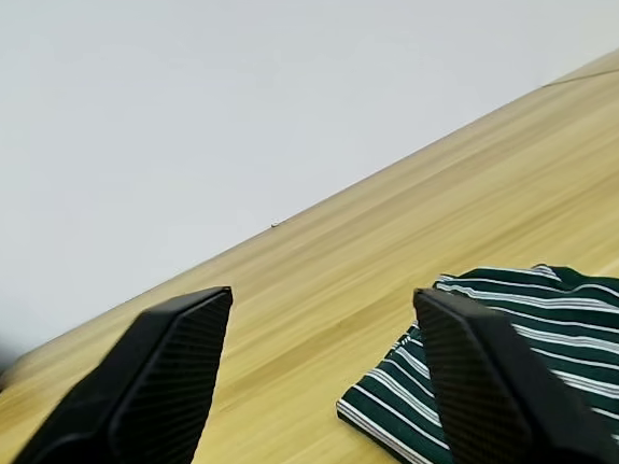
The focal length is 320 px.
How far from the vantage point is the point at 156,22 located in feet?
2.30

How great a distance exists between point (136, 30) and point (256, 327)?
653 millimetres

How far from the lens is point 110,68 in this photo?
0.70m

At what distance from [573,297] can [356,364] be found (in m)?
0.19

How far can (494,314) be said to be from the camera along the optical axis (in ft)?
0.23

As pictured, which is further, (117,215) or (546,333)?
(117,215)

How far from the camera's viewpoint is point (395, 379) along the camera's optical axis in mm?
252

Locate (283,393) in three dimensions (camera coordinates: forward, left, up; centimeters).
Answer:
(30.6, 2.5, -15.8)

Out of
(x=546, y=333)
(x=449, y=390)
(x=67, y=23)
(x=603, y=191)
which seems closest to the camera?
(x=449, y=390)

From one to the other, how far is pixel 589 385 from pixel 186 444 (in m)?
0.24

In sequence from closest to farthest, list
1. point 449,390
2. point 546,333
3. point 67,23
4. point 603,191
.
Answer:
point 449,390, point 546,333, point 603,191, point 67,23

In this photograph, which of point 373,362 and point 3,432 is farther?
point 3,432

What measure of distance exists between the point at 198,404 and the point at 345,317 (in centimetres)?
31.6

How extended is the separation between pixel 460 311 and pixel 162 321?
0.07 meters

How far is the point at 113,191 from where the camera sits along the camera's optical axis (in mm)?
746

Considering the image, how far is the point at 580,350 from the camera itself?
0.22 meters

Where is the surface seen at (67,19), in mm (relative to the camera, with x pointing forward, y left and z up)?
(660, 465, 406)

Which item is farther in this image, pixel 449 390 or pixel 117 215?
pixel 117 215

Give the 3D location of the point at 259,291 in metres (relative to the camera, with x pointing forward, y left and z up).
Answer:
(0.538, 0.083, -0.100)

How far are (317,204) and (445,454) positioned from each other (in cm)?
72.8

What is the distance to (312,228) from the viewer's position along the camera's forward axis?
2.291 ft

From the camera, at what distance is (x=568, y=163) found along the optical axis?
0.49m

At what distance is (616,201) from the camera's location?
36.3 centimetres
